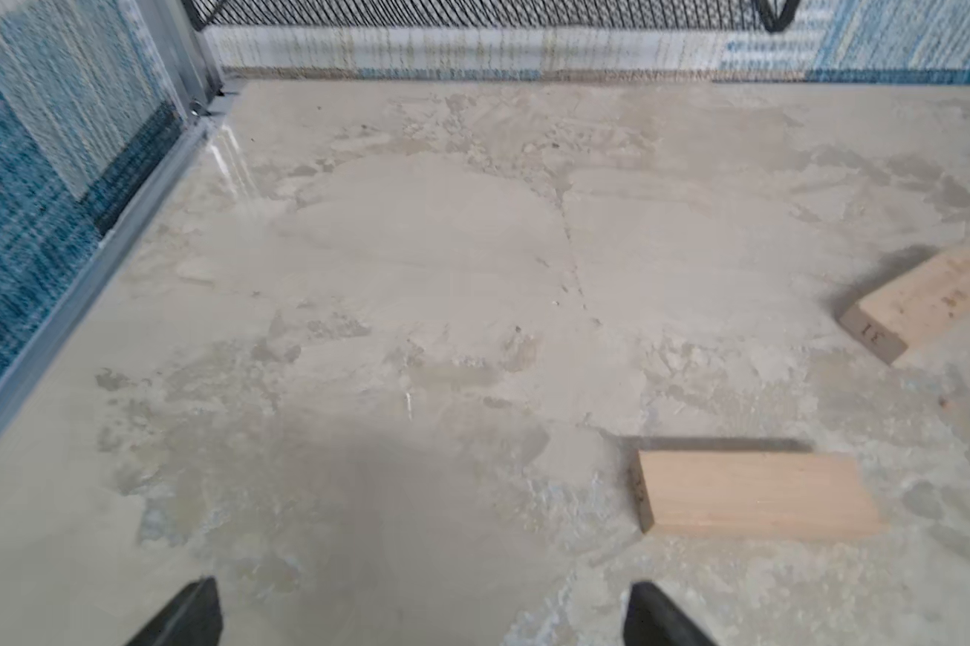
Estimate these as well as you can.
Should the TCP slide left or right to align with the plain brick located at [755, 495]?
right
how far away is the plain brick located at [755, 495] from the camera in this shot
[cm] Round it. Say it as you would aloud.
eighteen centimetres
